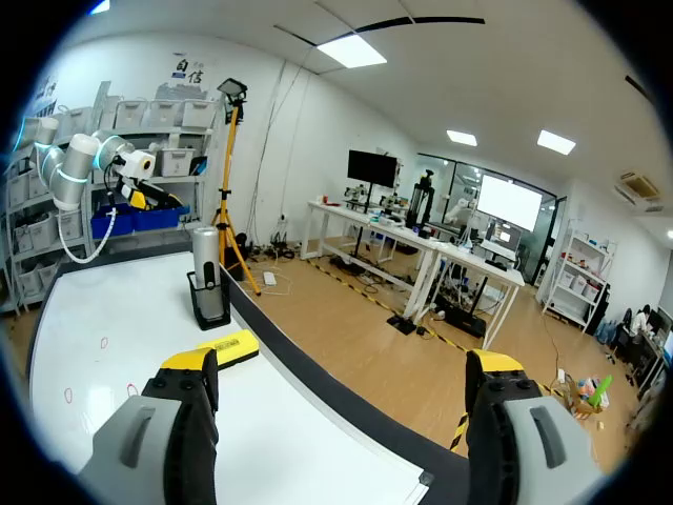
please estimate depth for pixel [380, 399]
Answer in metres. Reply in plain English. From the viewpoint of this photo, pixel [380, 399] is 1.094 m away.
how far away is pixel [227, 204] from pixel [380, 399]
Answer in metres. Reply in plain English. As the crow flies, pixel [380, 399] to pixel [227, 204] is 2.459 m.
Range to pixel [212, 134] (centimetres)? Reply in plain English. The distance from the camera to pixel [212, 134] is 145.7 cm.
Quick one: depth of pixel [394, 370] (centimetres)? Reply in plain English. The distance from the camera to pixel [394, 370] is 132.9 cm.
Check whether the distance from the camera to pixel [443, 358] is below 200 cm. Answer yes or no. yes
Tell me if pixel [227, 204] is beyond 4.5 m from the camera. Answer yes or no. no
